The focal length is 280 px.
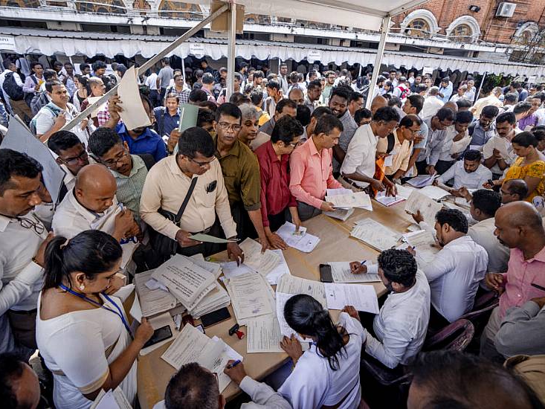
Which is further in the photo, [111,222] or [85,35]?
[85,35]

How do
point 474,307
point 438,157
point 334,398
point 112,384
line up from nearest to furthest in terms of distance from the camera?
point 112,384
point 334,398
point 474,307
point 438,157

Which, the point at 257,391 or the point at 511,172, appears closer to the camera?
the point at 257,391

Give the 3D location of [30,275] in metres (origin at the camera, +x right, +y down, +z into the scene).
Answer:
(-1.25, 0.37, 1.47)

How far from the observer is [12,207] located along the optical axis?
1.44 metres

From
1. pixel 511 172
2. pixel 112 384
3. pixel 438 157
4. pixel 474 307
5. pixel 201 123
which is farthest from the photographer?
pixel 438 157

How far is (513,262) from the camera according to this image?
6.47 ft

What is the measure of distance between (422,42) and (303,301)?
2240cm

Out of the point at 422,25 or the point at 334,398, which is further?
the point at 422,25

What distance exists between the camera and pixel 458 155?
15.2 feet

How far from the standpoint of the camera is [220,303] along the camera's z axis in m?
1.84

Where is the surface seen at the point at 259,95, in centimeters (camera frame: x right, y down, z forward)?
(-23, -198, 512)

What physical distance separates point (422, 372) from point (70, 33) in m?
16.6

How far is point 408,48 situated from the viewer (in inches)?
802

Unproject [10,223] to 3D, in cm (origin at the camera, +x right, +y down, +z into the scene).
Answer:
(-136, 10, 147)

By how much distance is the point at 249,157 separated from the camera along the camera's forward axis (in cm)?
238

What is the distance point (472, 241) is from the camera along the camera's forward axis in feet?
7.07

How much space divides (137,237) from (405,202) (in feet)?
8.83

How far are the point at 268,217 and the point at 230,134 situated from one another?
0.96 meters

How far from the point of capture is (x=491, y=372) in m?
0.84

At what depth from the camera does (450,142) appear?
4.44 metres

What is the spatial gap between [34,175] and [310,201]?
2.00 meters

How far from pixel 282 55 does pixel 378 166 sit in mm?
12326
